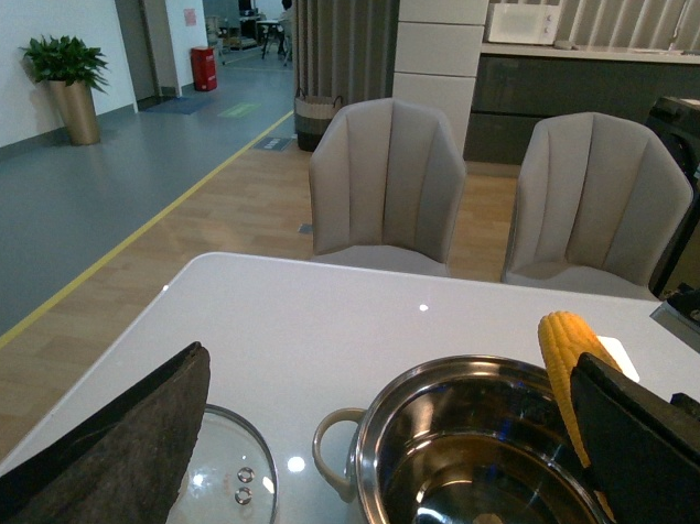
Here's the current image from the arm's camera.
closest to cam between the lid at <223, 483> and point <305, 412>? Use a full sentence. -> Measured from the camera, the closer of the lid at <223, 483> and point <305, 412> is the lid at <223, 483>.
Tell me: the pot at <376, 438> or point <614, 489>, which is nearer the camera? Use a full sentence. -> Checking the pot at <376, 438> against point <614, 489>, the one with less depth is point <614, 489>.
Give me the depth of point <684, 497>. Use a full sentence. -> The camera sees point <684, 497> at a depth of 2.8 in.
